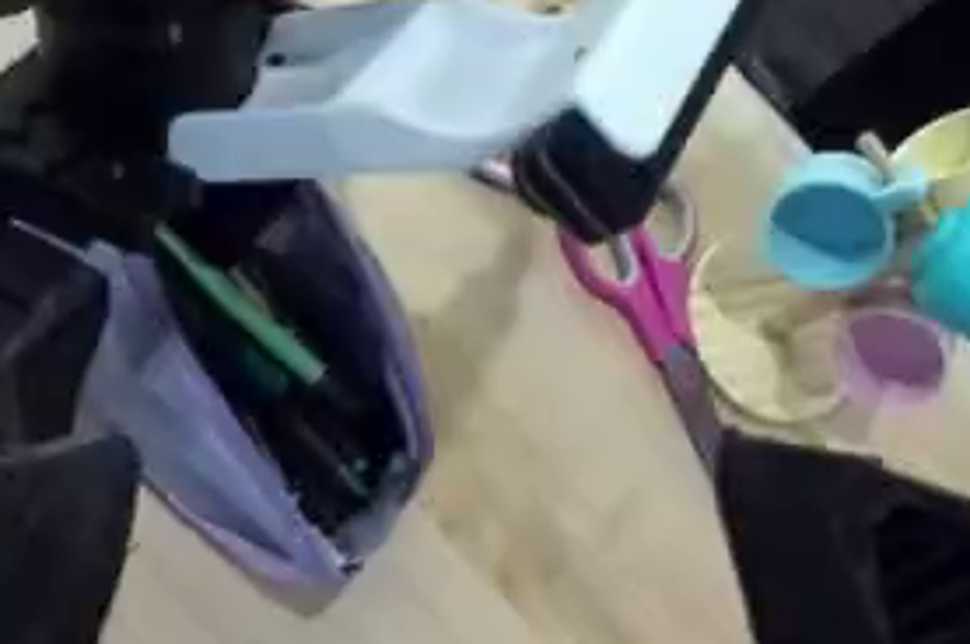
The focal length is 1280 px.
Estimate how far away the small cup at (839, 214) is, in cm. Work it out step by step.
Real size ≈ 6.0 cm
Opposite edges: (805, 283), (866, 161)
Apparent size = sqrt((866 - 805)^2 + (283 - 161)^2) = 136 px
Distance = focal length * real size / apparent size = 1280 * 6.0 / 136 = 56.5 cm
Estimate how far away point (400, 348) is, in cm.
46.4
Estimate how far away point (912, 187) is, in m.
0.527
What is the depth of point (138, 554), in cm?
50.2
